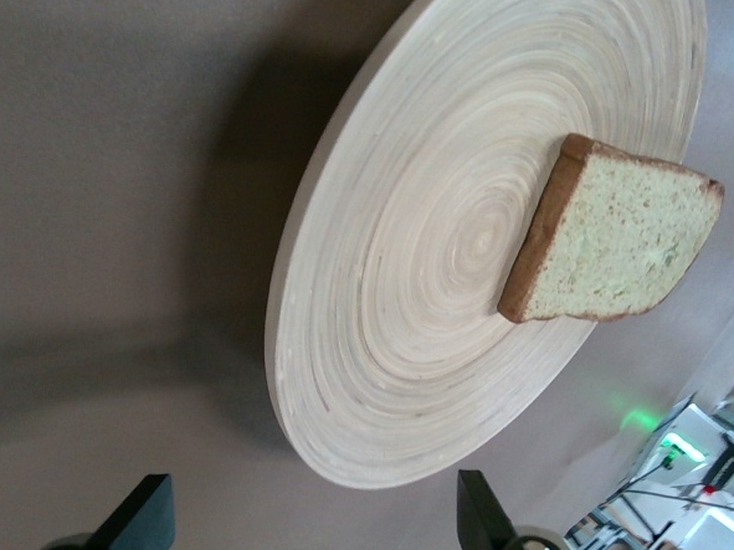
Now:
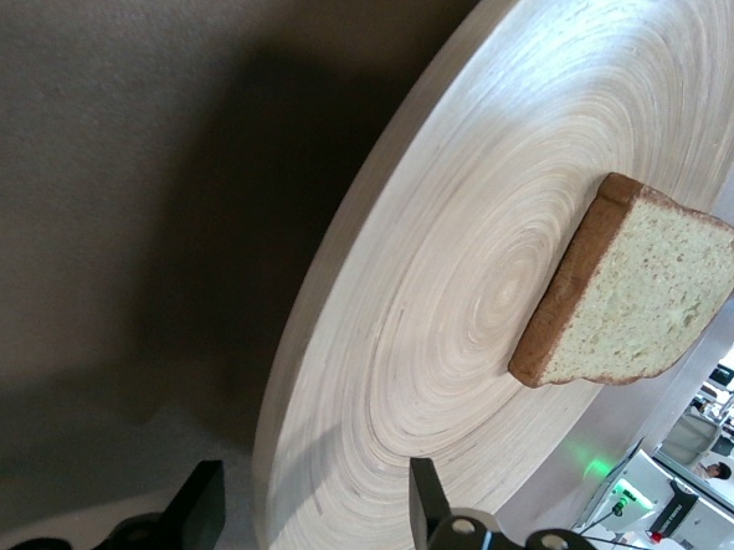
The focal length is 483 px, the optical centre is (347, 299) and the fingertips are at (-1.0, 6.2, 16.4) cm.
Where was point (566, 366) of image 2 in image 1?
[548, 304]
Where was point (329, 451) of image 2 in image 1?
[330, 362]
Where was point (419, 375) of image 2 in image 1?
[407, 311]
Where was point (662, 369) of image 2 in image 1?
[649, 307]
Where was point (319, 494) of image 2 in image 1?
[325, 395]
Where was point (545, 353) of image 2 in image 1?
[525, 292]
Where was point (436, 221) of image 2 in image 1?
[397, 184]
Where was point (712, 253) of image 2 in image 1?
[680, 198]
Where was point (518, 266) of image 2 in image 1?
[490, 219]
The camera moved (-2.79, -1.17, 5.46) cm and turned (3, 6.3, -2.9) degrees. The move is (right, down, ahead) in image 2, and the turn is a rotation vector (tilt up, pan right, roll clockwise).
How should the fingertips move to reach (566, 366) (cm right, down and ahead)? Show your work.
Match in image 1: (548, 304)
Lens distortion: small
Without the rotation = (548, 304) rotated by (-3, -6.3, 2.9) degrees = (487, 337)
Parallax in x = 487 - 566 = -79 px
Pixels from centre = 487 - 347 = 140 px
Depth = (focal length * move right - pixels from centre * move ahead) / parallax = (483 * (-2.79) - 140 * 5.46) / (-79) = (-1347.57 - 764.4) / (-79) = -2111.97 / (-79) = 26.7 cm
Right of the camera = (x - centre x) * depth / focal length = (566 - 347) * 26.7 / 483 = 12.1 cm
Down from the camera = (y - centre y) * depth / focal length = (366 - 299) * 26.7 / 483 = 3.7 cm
From the fingertips = (right, down, depth) - fingertips = (12.1, 3.7, 26.7) - (-1.0, 6.2, 16.4) = (13.1, -2.5, 10.3) cm
Would closing now pinch that exact spot? no
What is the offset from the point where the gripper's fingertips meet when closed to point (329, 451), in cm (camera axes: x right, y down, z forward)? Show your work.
Match in image 1: (330, 362)
Lens distortion: small
Without the rotation = (330, 362) rotated by (-3, -6.3, 2.9) degrees = (272, 386)
Parallax in y = 386 - 451 = -65 px
Pixels from centre = 386 - 299 = 87 px
Depth = (focal length * move down - pixels from centre * move ahead) / parallax = (483 * (-1.17) - 87 * 5.46) / (-65) = (-565.11 - 475.02) / (-65) = -1040.13 / (-65) = 16.0 cm
Right of the camera = (x - centre x) * depth / focal length = (329 - 347) * 16.0 / 483 = -0.6 cm
Down from the camera = (y - centre y) * depth / focal length = (451 - 299) * 16.0 / 483 = 5.0 cm
From the fingertips = (right, down, depth) - fingertips = (-0.6, 5.0, 16.0) - (-1.0, 6.2, 16.4) = (0.4, -1.2, -0.4) cm
Would closing now pinch that exact spot? maybe
